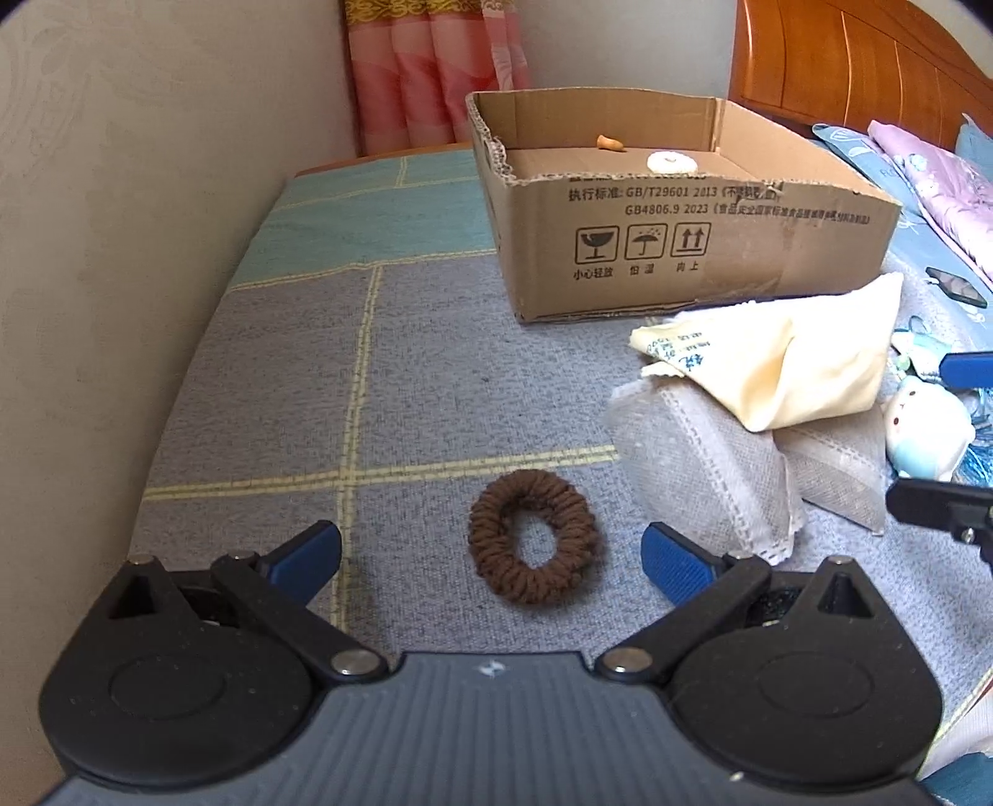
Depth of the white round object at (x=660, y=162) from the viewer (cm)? around 30.8 centimetres
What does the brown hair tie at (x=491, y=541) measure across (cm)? around 4.2 centimetres
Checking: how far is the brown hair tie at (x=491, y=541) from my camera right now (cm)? around 14.2 centimetres
